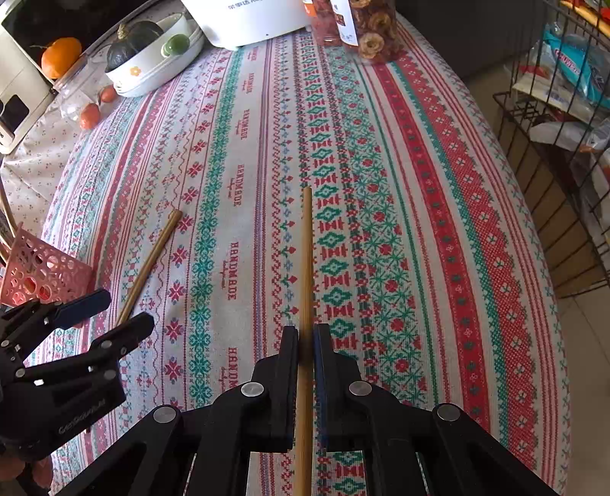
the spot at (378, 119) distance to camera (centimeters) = 20
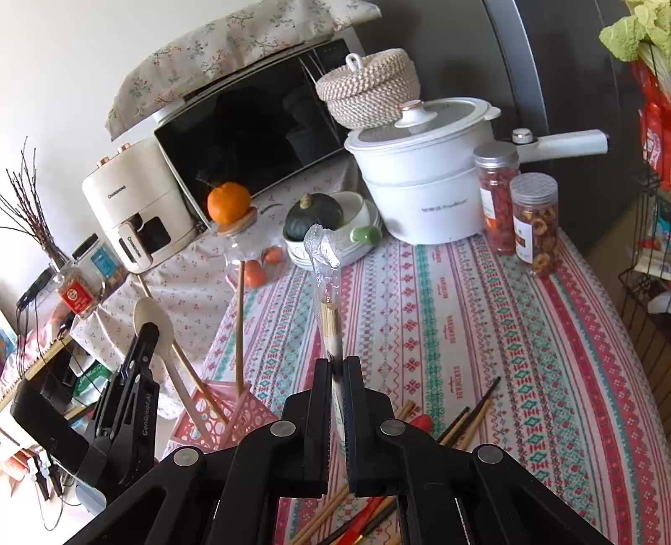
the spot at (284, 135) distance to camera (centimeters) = 61
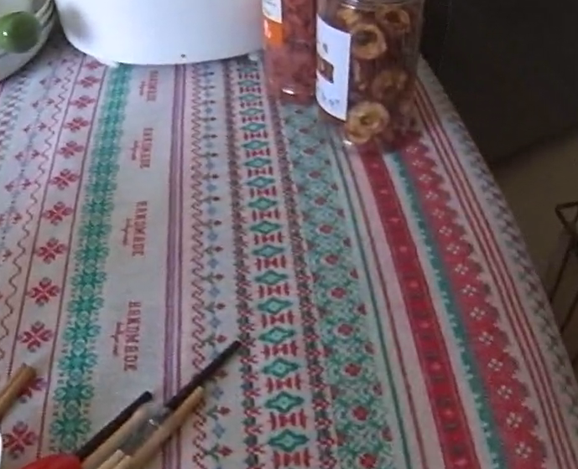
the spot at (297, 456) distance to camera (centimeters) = 24
